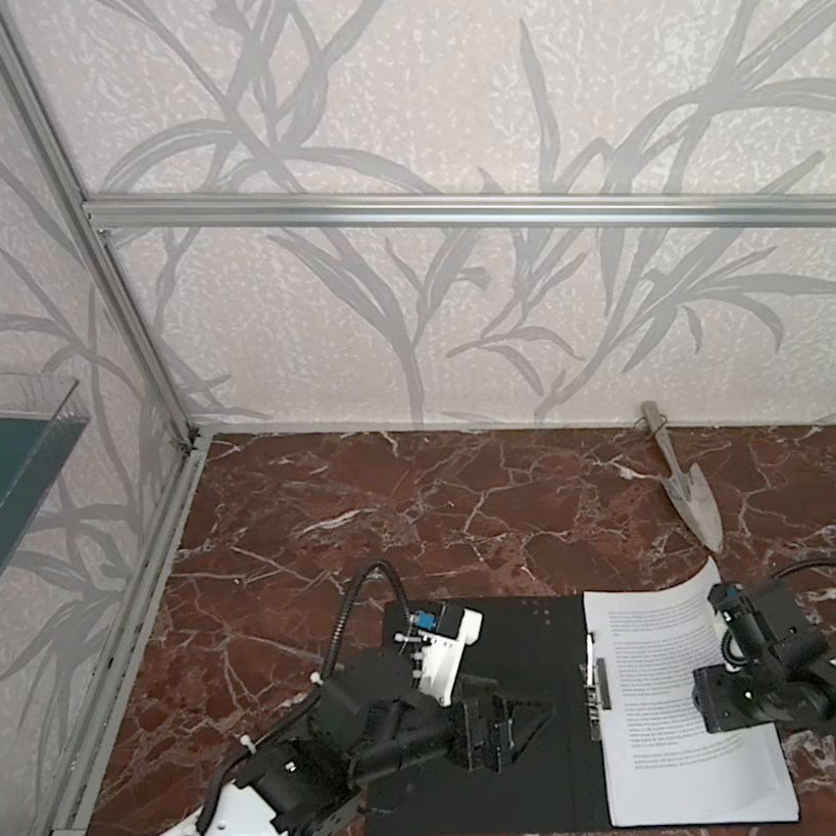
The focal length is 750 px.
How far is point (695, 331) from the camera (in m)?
1.148
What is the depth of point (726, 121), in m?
0.904
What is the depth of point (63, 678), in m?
0.959
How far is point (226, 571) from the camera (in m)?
1.064
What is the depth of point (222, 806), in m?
0.555
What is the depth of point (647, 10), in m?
0.812
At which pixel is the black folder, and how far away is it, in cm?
(556, 783), 87.1 cm
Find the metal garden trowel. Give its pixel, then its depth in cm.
(689, 489), 115.3 cm
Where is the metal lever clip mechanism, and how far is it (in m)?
(598, 697), 0.923 m
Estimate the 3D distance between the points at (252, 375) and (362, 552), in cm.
35.5
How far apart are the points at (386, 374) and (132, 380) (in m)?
0.377
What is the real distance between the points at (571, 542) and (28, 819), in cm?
76.0
